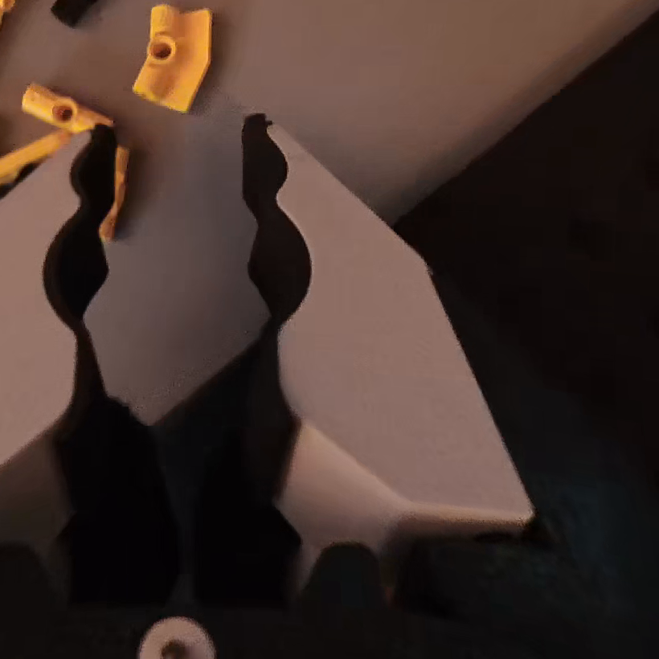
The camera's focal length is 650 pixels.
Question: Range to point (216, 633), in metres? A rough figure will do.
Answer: 0.06 m.

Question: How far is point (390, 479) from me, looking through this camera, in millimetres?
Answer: 74 mm.

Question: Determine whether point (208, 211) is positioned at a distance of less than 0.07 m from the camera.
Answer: Nope.

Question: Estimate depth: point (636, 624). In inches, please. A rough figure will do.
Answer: 3 in.

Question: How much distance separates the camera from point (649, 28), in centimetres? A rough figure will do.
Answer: 16 cm.

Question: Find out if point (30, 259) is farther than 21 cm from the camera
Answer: Nope.

